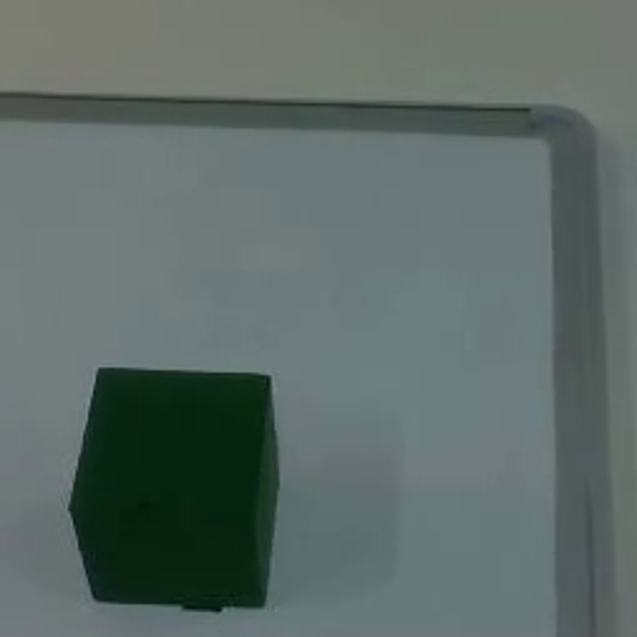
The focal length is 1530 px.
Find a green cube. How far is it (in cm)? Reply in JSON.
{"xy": [177, 487], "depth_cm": 40.4}
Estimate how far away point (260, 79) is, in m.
0.601
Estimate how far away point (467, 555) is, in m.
0.448
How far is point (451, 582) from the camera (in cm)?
44.2
